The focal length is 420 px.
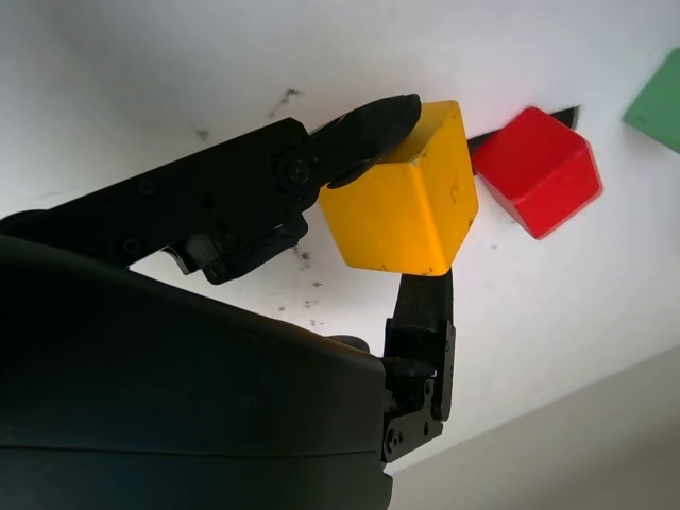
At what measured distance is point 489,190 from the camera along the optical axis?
0.271 metres

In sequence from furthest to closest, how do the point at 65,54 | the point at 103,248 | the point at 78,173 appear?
1. the point at 78,173
2. the point at 65,54
3. the point at 103,248

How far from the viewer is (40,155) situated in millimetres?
166

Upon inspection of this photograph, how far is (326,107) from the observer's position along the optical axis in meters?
0.197

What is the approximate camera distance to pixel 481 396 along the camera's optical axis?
0.564 m

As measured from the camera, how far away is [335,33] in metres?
0.175

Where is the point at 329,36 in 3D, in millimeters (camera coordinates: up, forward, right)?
(92, 175, -8)

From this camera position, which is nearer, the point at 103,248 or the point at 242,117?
the point at 103,248

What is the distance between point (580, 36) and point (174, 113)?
211 mm

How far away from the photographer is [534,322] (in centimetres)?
45.8

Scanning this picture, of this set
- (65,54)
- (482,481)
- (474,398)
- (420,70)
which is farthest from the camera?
(482,481)

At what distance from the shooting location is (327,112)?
19.8 cm

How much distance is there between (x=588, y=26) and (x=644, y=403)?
0.964 meters

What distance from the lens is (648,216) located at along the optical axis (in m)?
0.387

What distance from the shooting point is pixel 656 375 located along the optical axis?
85.4 centimetres

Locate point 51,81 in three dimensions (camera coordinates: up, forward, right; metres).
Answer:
(0.064, 0.151, -0.109)

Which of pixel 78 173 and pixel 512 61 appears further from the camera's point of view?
pixel 512 61

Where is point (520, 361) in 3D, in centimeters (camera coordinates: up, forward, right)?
(-13.3, 52.3, 21.5)

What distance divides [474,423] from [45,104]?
659 mm

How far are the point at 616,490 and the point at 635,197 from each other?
768 mm

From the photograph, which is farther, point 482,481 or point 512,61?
point 482,481

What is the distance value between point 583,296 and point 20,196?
0.493m

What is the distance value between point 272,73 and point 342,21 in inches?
1.43
